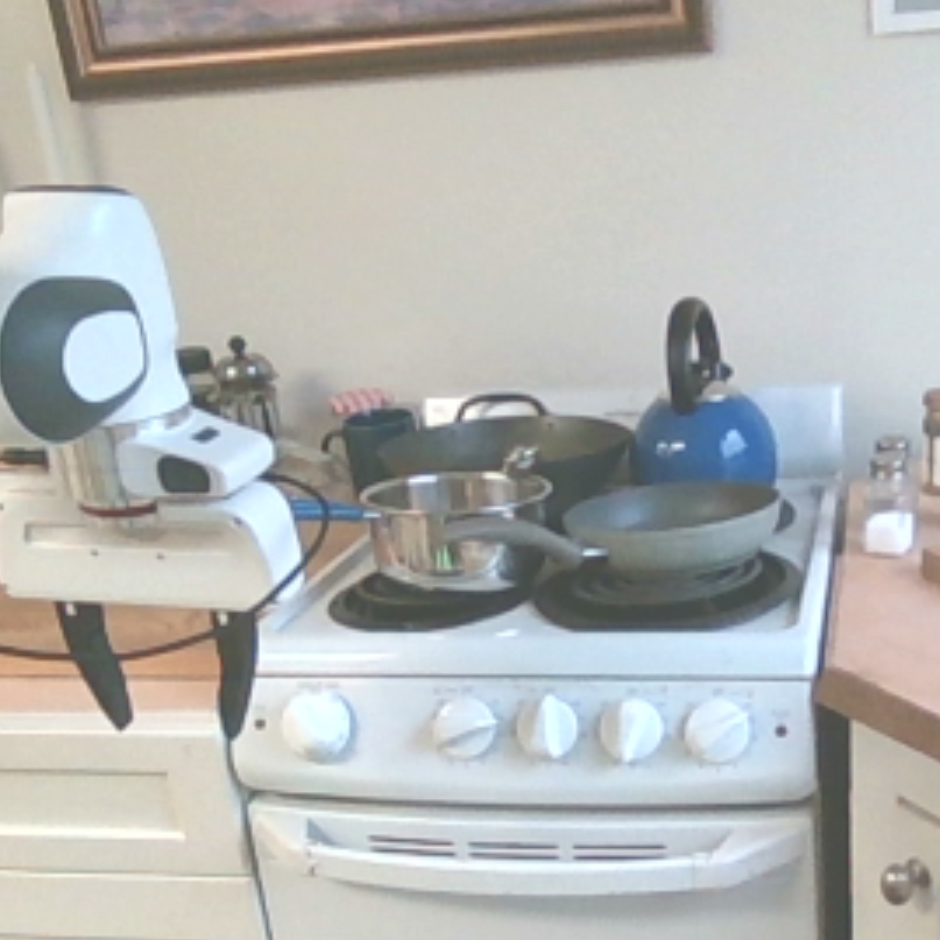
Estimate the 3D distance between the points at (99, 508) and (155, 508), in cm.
3.3
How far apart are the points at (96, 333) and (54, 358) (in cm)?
3.3
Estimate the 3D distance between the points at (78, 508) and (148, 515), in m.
0.05
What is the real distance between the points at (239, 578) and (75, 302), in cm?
19.8
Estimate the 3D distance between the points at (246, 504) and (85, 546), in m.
0.12
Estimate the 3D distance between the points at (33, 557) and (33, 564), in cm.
0.5
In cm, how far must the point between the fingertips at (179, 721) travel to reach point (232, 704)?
5.6
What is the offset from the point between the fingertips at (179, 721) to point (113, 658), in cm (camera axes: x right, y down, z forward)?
-4.1, -4.3, -1.0
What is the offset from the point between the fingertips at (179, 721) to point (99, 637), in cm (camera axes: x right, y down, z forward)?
-4.4, -5.7, -2.6
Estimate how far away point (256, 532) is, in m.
0.82
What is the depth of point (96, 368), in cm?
72.3
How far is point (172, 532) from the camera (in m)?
0.84
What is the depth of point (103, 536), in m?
0.85
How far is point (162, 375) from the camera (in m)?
0.81
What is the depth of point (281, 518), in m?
0.84
